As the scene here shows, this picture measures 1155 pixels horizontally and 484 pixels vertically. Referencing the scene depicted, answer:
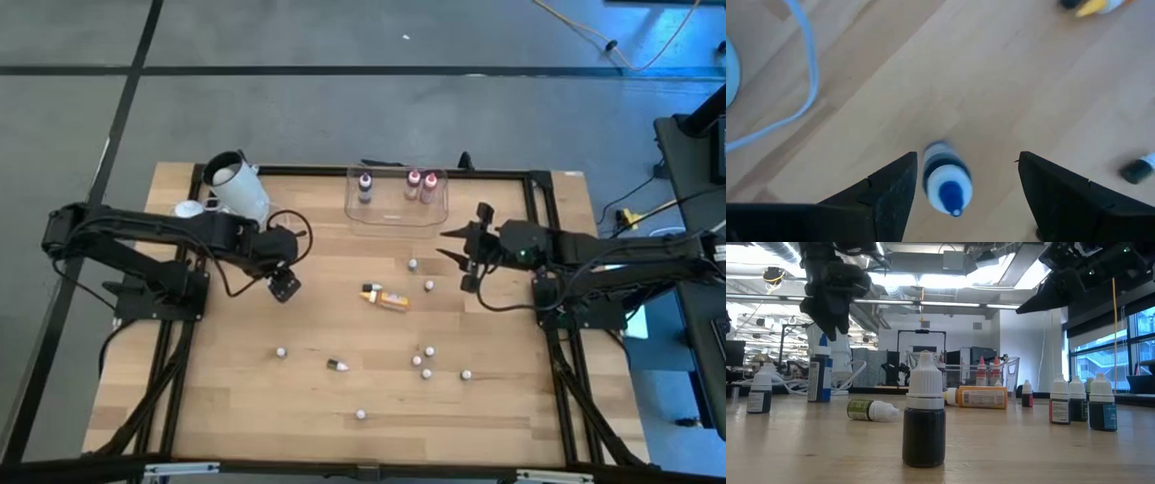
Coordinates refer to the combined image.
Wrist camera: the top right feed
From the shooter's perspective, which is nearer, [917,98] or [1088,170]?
[917,98]

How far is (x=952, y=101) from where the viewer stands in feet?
0.74

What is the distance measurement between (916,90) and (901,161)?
140 millimetres

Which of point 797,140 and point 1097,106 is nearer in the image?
point 797,140

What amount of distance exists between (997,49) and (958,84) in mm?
56

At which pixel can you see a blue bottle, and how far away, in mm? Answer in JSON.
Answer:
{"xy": [946, 176], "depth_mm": 148}

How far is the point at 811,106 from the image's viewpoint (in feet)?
0.69

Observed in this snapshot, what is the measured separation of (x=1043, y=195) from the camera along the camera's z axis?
8.2cm

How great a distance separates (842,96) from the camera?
214mm

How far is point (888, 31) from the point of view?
0.709ft

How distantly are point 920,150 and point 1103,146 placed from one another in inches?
8.32

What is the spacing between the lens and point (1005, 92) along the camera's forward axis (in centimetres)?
23.3

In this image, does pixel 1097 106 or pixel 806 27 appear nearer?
pixel 806 27

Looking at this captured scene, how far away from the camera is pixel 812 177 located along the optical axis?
213mm

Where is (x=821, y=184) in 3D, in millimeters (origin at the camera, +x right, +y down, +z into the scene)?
(-121, 60, 215)

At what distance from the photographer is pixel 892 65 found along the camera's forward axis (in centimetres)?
21.8

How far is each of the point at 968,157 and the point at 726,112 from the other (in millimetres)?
236

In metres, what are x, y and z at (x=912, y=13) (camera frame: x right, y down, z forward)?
(-0.030, -0.110, 0.218)
